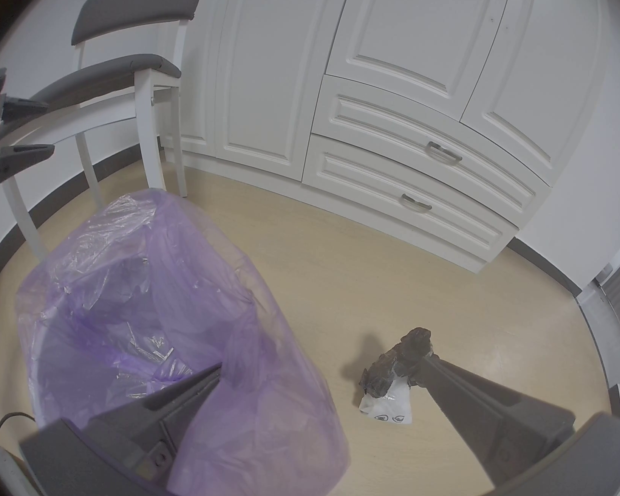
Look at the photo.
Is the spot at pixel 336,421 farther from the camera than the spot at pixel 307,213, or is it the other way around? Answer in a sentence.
Seen from the camera, of the spot at pixel 336,421 and the spot at pixel 307,213 the further one is the spot at pixel 307,213.
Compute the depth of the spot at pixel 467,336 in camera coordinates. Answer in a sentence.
Relative to the camera, the spot at pixel 467,336 sits at a depth of 42.3 cm.
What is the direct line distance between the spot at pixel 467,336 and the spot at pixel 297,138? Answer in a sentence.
The Euclidean distance from the spot at pixel 467,336 to the spot at pixel 297,138 measures 80.9 cm.
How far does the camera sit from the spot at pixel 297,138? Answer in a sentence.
The distance from the camera to the spot at pixel 297,138 is 60.8 cm.
